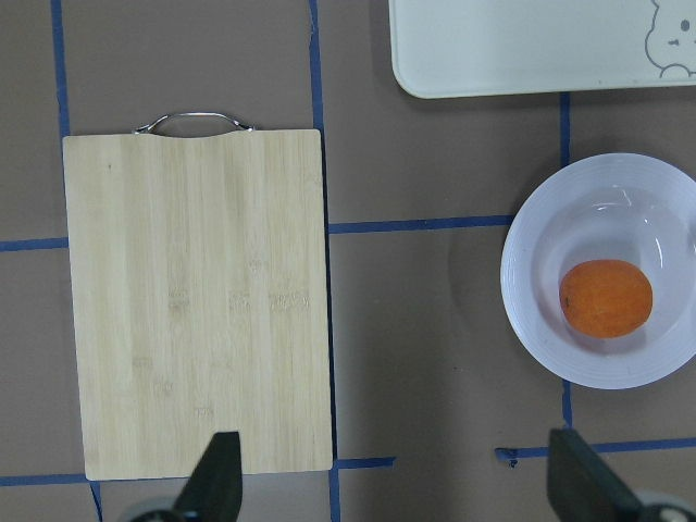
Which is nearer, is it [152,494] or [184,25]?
[184,25]

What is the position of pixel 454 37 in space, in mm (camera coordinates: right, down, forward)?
(98, -215, 481)

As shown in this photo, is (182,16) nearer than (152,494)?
Yes

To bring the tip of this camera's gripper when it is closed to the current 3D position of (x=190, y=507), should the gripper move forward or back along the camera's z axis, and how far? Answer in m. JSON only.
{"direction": "back", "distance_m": 0.049}

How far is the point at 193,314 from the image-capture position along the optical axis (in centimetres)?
48.9

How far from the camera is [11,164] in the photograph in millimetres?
480

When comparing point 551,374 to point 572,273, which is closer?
point 572,273

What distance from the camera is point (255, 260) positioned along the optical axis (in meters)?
0.487

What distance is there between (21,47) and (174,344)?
316 mm

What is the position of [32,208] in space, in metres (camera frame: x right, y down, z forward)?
(-0.306, -0.053, 0.483)

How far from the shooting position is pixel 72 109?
1.568 ft

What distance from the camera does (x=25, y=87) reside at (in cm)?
47.5

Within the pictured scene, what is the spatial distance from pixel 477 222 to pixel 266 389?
266mm

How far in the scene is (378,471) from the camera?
0.514 metres

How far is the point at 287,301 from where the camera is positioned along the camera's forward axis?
49.1 centimetres

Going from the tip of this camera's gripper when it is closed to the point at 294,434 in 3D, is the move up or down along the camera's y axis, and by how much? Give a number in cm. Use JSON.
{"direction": "down", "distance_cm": 11.3}

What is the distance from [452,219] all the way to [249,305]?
21.6 cm

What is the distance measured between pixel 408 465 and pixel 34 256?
1.390 ft

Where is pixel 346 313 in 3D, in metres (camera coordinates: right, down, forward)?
(-0.004, 0.050, 0.501)

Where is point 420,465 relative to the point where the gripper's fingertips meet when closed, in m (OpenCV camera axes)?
(0.059, 0.150, 0.355)

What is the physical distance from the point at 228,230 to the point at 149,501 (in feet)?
0.945

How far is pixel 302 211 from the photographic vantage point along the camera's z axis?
0.486 meters

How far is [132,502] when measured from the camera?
50.9cm

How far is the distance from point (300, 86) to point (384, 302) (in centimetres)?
22.5

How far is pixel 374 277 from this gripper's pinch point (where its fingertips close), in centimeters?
34.2
